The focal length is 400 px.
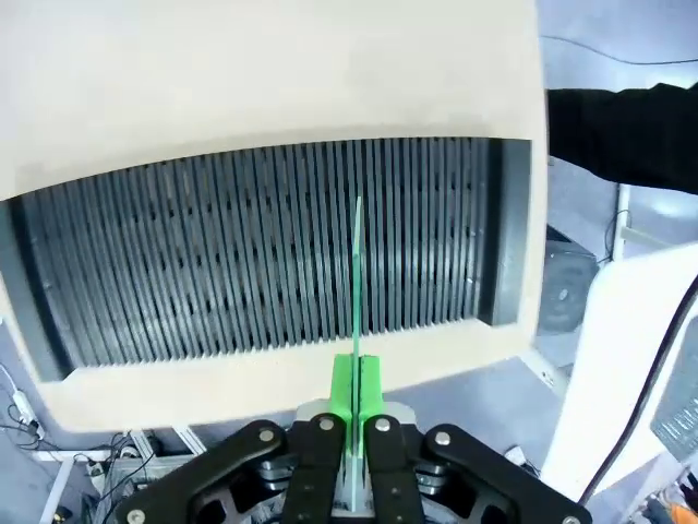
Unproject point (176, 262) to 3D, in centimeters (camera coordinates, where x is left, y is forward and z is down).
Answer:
(14.3, 30.4, -0.9)

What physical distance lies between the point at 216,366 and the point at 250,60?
28.4 centimetres

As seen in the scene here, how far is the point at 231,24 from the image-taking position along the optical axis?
26.4cm

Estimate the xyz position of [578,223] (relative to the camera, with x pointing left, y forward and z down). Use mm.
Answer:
(-970, 1442, -211)

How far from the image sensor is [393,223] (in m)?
0.331

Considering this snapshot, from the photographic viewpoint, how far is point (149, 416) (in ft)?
1.230

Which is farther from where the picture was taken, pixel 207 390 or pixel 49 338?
pixel 207 390

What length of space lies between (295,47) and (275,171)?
0.107m

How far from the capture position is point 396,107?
31.5 cm

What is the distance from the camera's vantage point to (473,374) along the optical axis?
1614 millimetres

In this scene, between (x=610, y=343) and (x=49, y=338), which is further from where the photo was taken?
(x=610, y=343)

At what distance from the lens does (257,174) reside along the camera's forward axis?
11.57 inches

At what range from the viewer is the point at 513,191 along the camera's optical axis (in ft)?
1.027

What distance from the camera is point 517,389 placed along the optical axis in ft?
5.625

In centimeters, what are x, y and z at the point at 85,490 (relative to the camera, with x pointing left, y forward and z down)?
(135.7, 146.6, 112.2)

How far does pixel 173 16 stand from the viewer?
9.85 inches

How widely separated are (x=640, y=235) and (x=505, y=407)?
41.78 inches

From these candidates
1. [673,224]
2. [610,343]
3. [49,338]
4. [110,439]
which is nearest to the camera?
[49,338]

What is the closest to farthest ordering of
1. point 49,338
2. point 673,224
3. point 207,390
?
point 49,338, point 207,390, point 673,224

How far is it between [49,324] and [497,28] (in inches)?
19.83

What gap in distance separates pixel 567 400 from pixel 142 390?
59.1 centimetres

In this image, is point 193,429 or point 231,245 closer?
point 231,245

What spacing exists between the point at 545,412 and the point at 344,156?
204.7cm
